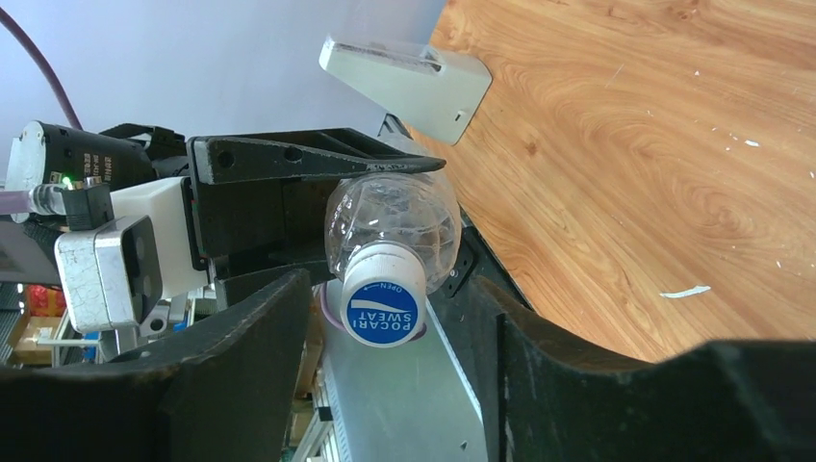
Which has the shorter real-world length, the cap at x=383, y=284 or the bottle at x=392, y=212? Answer in JSON.
Answer: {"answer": "cap"}
The bottle at x=392, y=212 won't move. To reach it, does the cap at x=383, y=284 go up or down in the image? Answer in JSON.
Answer: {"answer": "up"}
